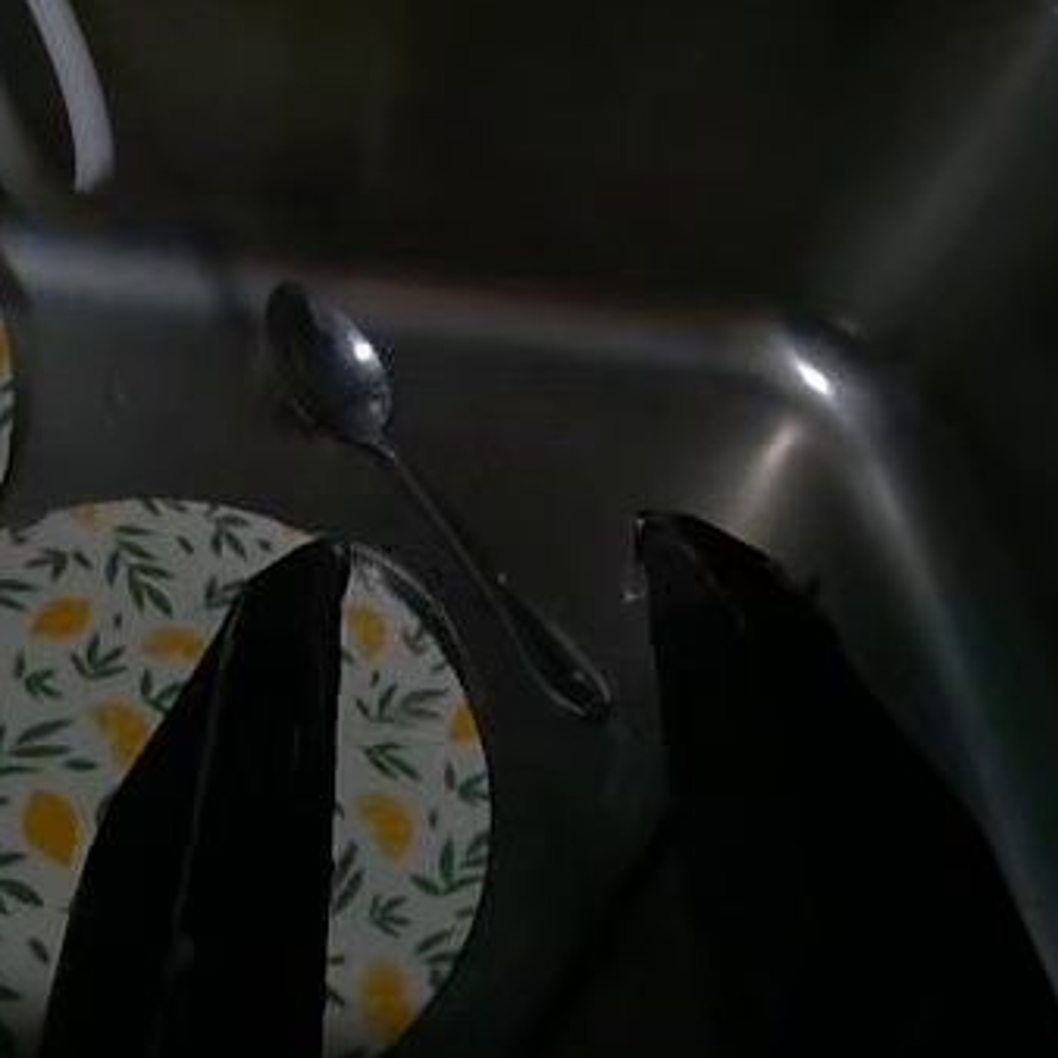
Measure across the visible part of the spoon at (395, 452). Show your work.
True size ≈ 18.3 cm
Endpoints: (270, 295), (606, 715)
Size in pixels = √((606 − 270)² + (715 − 295)²) = 538 px
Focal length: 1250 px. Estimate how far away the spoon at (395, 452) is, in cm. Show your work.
Depth = focal length × true size ÷ size in pixels = 1250 × 18.3 ÷ 538 = 42.5 cm
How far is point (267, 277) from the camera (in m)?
0.447
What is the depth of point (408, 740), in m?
0.350
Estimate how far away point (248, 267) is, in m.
0.445
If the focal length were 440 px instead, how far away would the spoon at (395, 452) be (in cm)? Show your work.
Depth = focal length × true size ÷ size in pixels = 440 × 18.3 ÷ 538 = 15.0 cm
